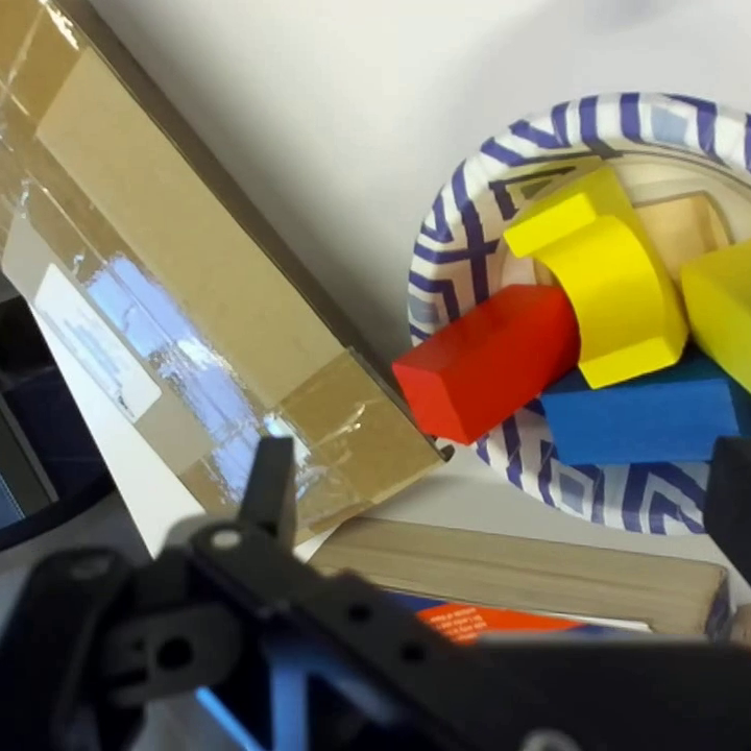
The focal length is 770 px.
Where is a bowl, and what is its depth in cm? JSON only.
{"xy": [579, 120], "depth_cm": 21.2}
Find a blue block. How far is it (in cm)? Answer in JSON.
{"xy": [642, 417], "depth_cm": 24.7}
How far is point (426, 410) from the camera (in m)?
0.259
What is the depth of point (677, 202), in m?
0.241
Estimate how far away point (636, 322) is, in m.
0.236
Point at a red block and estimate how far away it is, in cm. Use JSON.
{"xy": [489, 359], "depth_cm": 24.6}
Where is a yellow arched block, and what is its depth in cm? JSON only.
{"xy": [621, 292], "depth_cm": 23.6}
